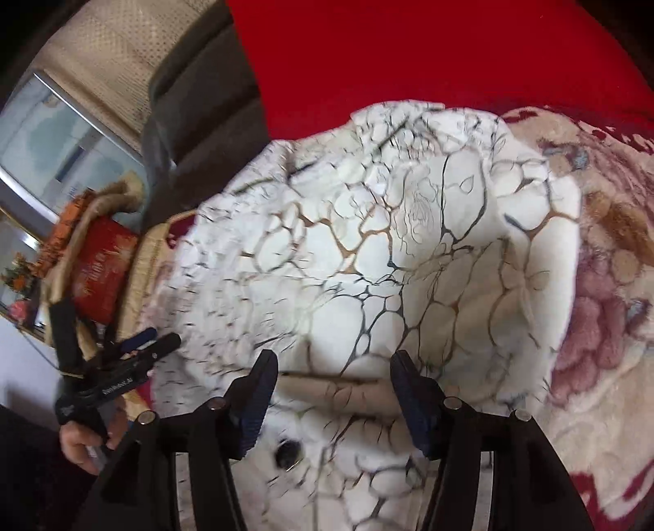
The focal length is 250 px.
**In terms of distance to the camera, which is greater: the surface at 336,268 or the surface at 201,144?**
The surface at 201,144.

**the depth at the surface at 296,196?**
25.5 cm.

**Compute the depth of the surface at 476,170 in camera coordinates.**
13.5 cm.

**Camera distance of the surface at 178,337?**
24.0 cm.

**In three-dimensional space, how far apart are the surface at 178,337 and the surface at 336,268?**
19.4 cm.

**What is the distance between the camera and the surface at 129,360?**
17.8 cm.

**What is the depth value of the surface at 310,215?**
23.1 cm.

